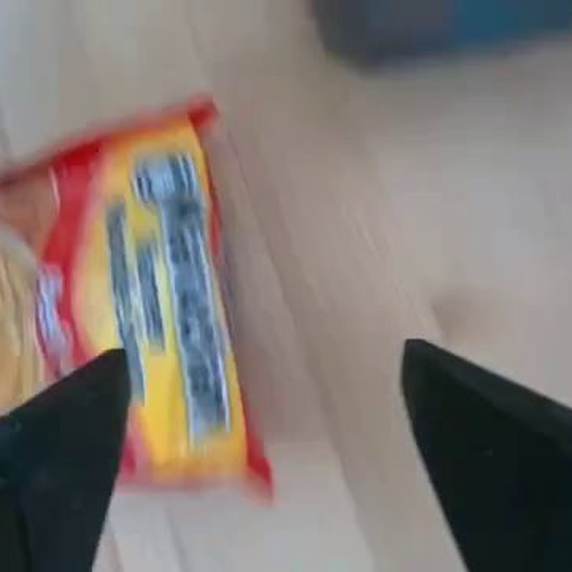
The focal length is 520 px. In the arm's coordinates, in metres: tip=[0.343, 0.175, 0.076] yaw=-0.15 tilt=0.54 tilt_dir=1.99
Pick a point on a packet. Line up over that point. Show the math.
Packet: at (88, 229)
Going straight down, the gripper lands at: (309, 360)
Gap right in the image ≈ -0.070 m
Gap up in the image ≈ 0.044 m
Image right, in the arm's axes = (cos(yaw), sin(yaw)) = (cos(-0.15), sin(-0.15)) = (0.989, -0.149)
Image up, in the arm's axes = (-sin(yaw), cos(yaw)) = (0.149, 0.989)
Move = gap right × image right + gap up × image up = -0.070 × (0.989, -0.149) + 0.044 × (0.149, 0.989) = (-0.063, 0.054) m
New position = tip + move = (0.343, 0.175) + (-0.063, 0.054) = (0.280, 0.229) m
Length of the move = √((-0.063)² + 0.054²) = 0.083 m
Lined up to begin with (within 0.02 m)? 0.083 ≥ 0.02, so no
